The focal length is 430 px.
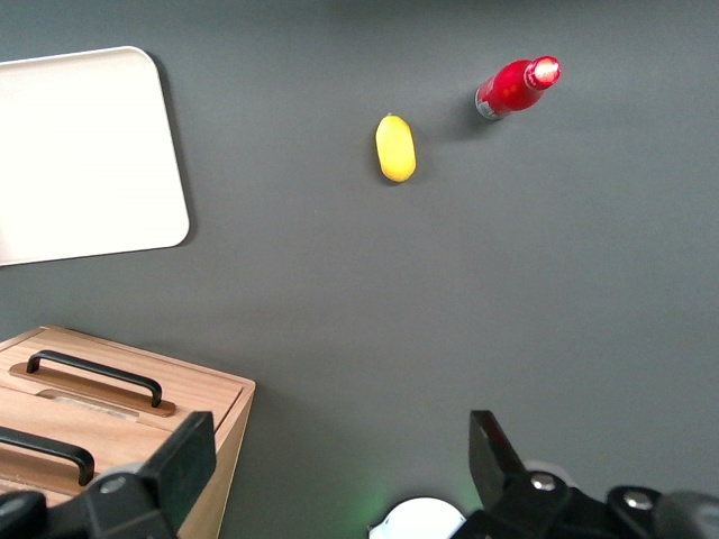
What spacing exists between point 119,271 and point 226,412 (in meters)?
0.264

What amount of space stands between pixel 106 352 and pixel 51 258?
0.158 metres

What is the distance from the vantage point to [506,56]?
561mm

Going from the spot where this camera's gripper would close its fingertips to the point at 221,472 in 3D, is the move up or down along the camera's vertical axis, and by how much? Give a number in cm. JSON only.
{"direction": "down", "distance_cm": 21.4}

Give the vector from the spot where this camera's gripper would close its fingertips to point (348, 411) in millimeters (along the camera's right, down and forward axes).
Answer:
(-15, 166, 517)

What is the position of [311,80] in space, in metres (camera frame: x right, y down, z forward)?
(-0.070, -0.251, 0.569)

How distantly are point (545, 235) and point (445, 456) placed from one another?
1.241ft

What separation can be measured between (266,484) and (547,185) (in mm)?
633

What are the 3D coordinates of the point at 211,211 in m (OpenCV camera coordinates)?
(-0.215, -0.082, 0.607)

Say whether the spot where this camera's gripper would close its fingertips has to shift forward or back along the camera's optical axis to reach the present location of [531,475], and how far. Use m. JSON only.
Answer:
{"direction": "back", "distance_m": 0.059}

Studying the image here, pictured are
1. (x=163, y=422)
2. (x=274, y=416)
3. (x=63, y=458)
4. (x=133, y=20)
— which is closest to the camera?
(x=63, y=458)

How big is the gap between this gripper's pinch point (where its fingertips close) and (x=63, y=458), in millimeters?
412

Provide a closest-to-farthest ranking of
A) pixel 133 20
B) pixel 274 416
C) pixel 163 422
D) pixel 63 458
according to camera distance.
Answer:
pixel 63 458
pixel 163 422
pixel 133 20
pixel 274 416

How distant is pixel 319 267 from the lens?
623 mm

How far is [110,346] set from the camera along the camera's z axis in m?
0.635

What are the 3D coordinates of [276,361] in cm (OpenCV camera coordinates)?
(-13.2, 13.8, 65.5)

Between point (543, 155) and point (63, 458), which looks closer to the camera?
point (63, 458)

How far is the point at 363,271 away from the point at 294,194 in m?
0.144

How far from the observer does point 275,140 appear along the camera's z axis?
23.08 inches

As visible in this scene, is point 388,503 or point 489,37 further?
point 388,503

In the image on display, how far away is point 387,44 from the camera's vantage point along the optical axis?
0.558m

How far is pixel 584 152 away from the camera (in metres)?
0.587

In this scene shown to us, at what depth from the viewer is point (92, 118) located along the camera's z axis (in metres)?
0.581

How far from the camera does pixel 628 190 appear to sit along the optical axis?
597 mm

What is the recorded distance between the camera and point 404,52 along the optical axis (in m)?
0.560

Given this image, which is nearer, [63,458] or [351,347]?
[63,458]

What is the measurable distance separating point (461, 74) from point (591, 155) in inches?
8.27
